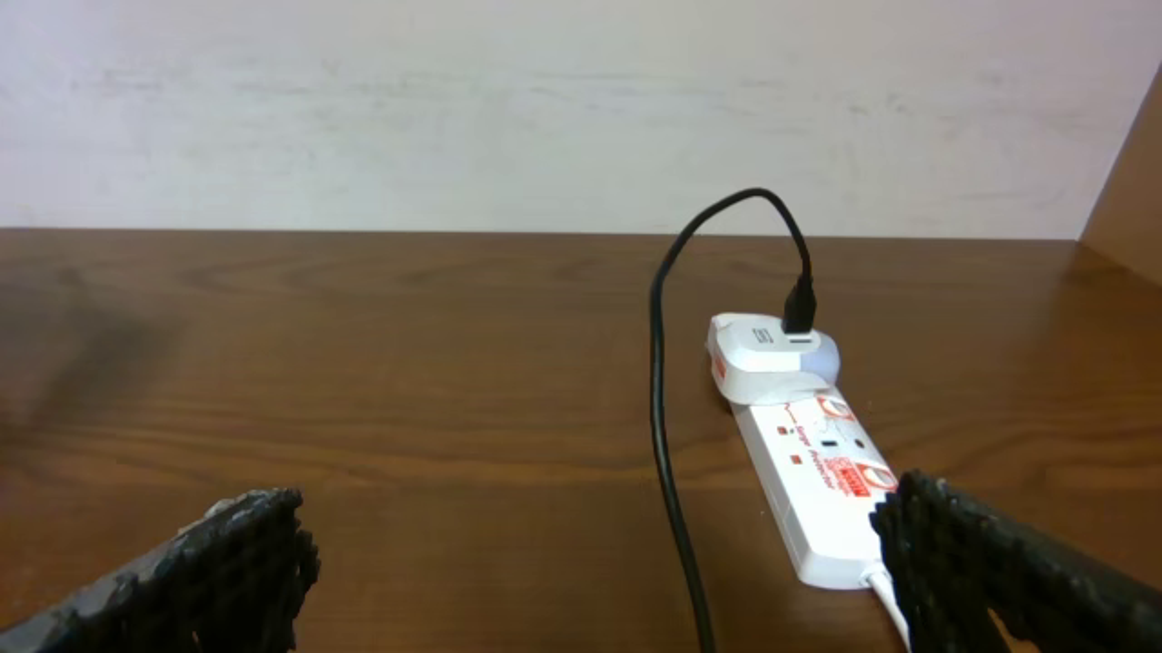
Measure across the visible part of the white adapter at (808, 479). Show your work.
True span ≈ 6.5 cm
Edges: (766, 497), (875, 451)
Span in pixels = √((875 − 766)² + (497 − 451)²) = 118 px
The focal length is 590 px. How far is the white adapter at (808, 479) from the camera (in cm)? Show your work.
Depth = focal length × true span ÷ span in pixels = 590 × 6.5 ÷ 118 = 32.5 cm
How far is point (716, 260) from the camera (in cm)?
56.5
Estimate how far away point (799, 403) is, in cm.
34.0
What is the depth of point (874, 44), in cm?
53.3
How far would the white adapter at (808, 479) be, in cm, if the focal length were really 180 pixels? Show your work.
Depth = focal length × true span ÷ span in pixels = 180 × 6.5 ÷ 118 = 9.9 cm
